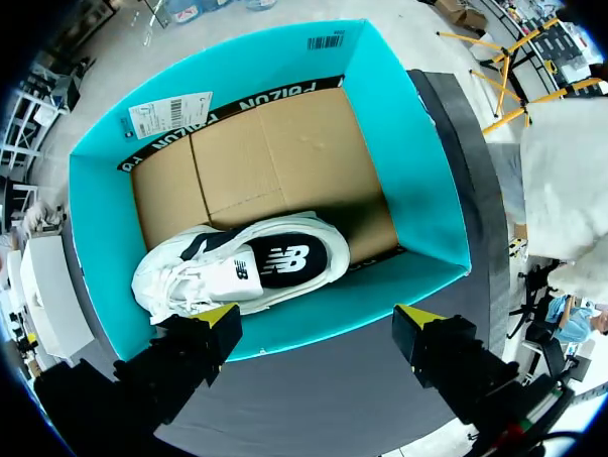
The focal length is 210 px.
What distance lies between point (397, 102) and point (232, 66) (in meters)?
0.182

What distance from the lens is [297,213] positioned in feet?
0.910

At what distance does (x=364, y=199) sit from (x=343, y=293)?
0.145 metres

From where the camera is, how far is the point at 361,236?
29.6cm

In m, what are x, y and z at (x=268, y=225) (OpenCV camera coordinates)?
(-0.032, -0.003, 0.188)

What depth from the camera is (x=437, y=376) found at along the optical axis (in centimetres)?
5.0

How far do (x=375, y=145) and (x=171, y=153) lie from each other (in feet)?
1.033

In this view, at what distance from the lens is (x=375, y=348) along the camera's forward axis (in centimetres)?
31.1

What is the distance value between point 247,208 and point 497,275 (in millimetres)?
524

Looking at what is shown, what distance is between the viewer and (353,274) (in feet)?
0.847

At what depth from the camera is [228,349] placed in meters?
0.089

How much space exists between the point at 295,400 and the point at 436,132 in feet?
1.537

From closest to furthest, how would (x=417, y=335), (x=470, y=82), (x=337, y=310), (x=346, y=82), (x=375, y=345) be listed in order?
1. (x=417, y=335)
2. (x=337, y=310)
3. (x=346, y=82)
4. (x=375, y=345)
5. (x=470, y=82)

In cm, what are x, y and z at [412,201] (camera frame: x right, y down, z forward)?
(12.6, -3.2, 22.1)

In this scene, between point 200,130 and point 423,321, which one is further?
point 200,130

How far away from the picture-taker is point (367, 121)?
0.838 feet

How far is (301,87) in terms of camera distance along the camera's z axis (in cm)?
26.4

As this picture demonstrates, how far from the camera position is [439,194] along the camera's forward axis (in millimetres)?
170

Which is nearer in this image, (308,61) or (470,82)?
(308,61)

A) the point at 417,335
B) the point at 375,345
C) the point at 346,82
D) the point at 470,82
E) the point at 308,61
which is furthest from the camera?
the point at 470,82

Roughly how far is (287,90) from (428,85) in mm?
279

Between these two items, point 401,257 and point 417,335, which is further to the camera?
point 401,257

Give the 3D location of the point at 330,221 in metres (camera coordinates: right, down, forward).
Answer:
(0.037, -0.010, 0.295)
